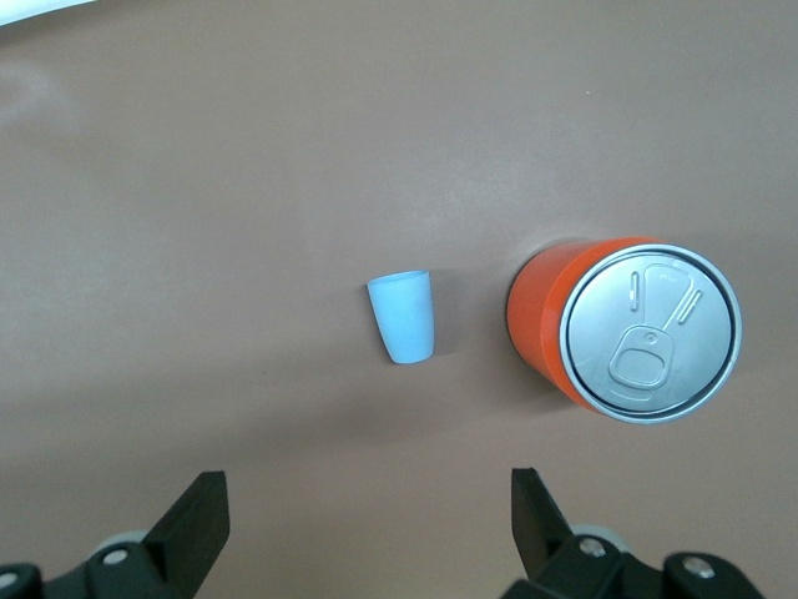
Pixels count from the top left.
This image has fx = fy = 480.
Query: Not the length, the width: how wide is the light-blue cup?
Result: 70 millimeters
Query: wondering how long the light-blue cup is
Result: 112 millimeters
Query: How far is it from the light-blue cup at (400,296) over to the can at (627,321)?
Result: 245 millimeters
